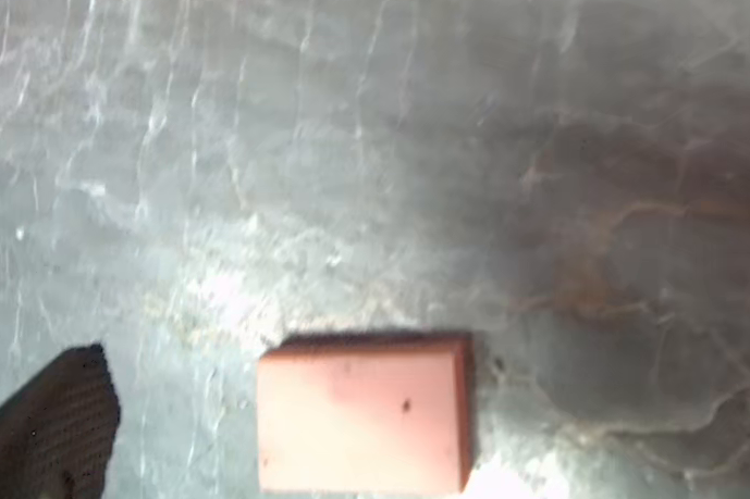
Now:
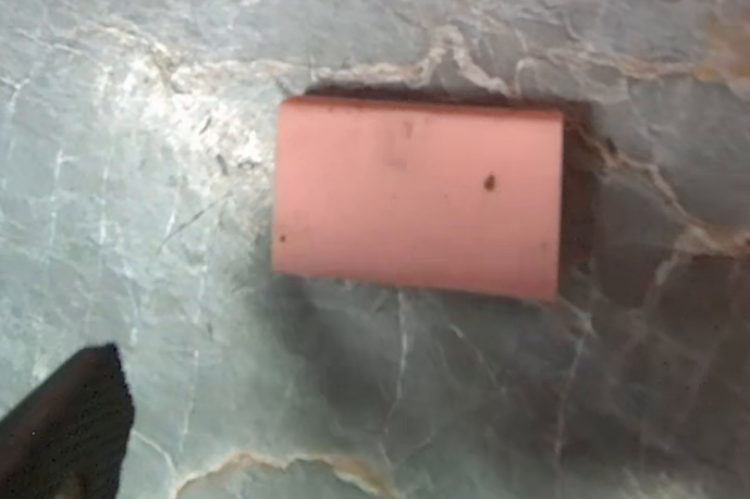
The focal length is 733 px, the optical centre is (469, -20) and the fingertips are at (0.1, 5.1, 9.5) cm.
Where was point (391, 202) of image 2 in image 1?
[339, 426]
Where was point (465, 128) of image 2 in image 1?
[387, 364]
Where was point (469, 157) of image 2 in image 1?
[391, 386]
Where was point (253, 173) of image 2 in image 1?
[247, 410]
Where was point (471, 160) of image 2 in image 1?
[393, 388]
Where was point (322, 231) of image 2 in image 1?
[292, 453]
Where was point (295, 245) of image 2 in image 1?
[274, 467]
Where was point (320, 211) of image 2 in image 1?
[290, 437]
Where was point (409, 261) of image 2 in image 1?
[355, 472]
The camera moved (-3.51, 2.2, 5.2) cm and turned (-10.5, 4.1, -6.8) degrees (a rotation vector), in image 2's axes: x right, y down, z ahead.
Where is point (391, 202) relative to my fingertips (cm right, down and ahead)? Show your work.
In image 1: (339, 426)
Lens distortion: small
Without the rotation = (339, 426) rotated by (10.5, -4.1, 6.8) degrees = (257, 245)
Disparity in x = 257 − 391 = -134 px
Pixels from centre = 257 − 469 = -212 px
Depth = (focal length × move right − pixels from centre × move ahead) / disparity = (733 × (-3.51) − (-212) × 5.2) / (-134) = (-2572.83 − (-1102.4)) / (-134) = -1470.43 / (-134) = 11.0 cm
Right of the camera ≈ -1.2 cm
Down from the camera ≈ 3.1 cm
From the fingertips = (right, down, depth) − fingertips = (-1.2, 3.1, 11.0) − (0.1, 5.1, 9.5) = (-1.3, -2.0, 1.5) cm
If I closed now, would that point be between the fingertips? no
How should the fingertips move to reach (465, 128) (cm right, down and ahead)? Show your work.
In image 1: (387, 364)
Lens distortion: small
Without the rotation = (387, 364) rotated by (10.5, -4.1, 6.8) degrees = (307, 196)
Disparity in x = 307 − 465 = -158 px
Pixels from centre = 307 − 469 = -162 px
Depth = (focal length × move right − pixels from centre × move ahead) / disparity = (733 × (-3.51) − (-162) × 5.2) / (-158) = (-2572.83 − (-842.4)) / (-158) = -1730.43 / (-158) = 11.0 cm
Right of the camera = (x − centre x) × depth / focal length = (465 − 469) × 11.0 / 733 = -0.1 cm
Down from the camera = (y − centre y) × depth / focal length = (128 − (-20)) × 11.0 / 733 = 2.2 cm
From the fingertips = (right, down, depth) − fingertips = (-0.1, 2.2, 11.0) − (0.1, 5.1, 9.5) = (-0.2, -2.9, 1.5) cm
If I closed now, would that point be between the fingertips? no
